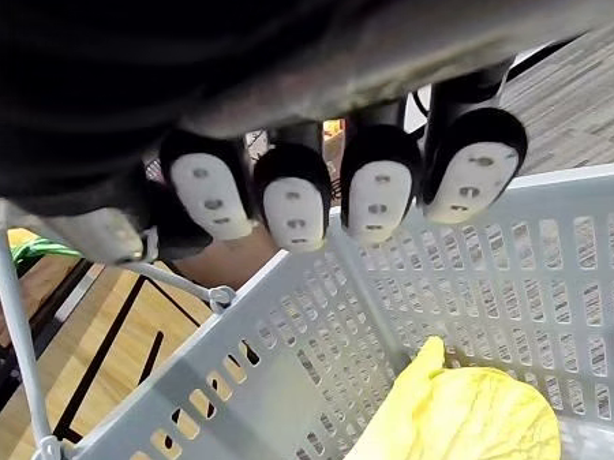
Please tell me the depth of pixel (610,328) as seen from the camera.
22.5 centimetres
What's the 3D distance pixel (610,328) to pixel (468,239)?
8.5 centimetres
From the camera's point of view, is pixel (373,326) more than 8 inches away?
yes
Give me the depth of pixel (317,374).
30.0 centimetres
